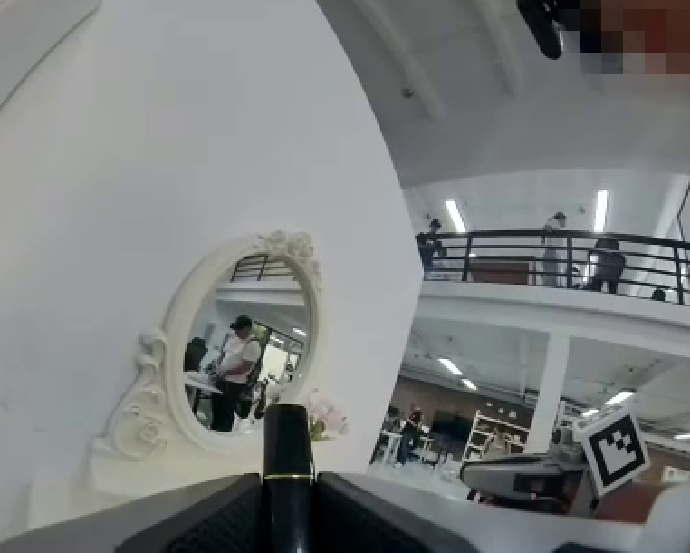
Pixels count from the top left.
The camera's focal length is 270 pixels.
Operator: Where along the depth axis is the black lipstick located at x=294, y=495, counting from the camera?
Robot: ~3.3 inches
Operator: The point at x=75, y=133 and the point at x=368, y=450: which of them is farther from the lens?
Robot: The point at x=368, y=450
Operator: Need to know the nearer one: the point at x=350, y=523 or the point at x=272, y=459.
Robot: The point at x=350, y=523
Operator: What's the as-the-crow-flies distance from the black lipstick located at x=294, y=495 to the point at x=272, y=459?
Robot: ~0.7 inches
